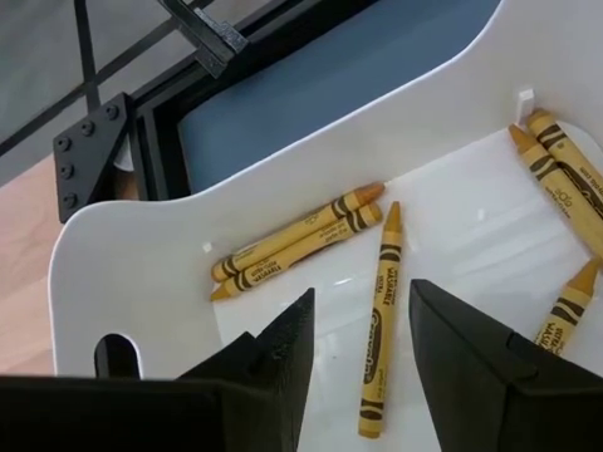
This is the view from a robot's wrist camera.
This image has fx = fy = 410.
1. Kindly provide the distance between the point at x=431, y=379 and the white bin at x=285, y=163. (in centimetres) Roughly is fine. Write numbers in words.
Nine centimetres.
2. Kindly provide the distance between the point at x=132, y=176 and the point at x=339, y=333. (in centimetres) Roughly is fine. Write numbers in words.
Fifteen centimetres.
3. Kindly provide the distance between the point at x=163, y=255 and the point at x=49, y=338. (in centimetres) Roughly is fine. Write numbers in words.
Fourteen centimetres.
4. Kindly provide the distance between the point at x=181, y=335 and the point at x=209, y=165. (in centimetres) Roughly is fine. Write numbers in words.
Ten centimetres.
5. Say the depth of the white bin at x=285, y=163. (in centimetres) Roughly is fine. Write numbers in words.
Fifteen centimetres.
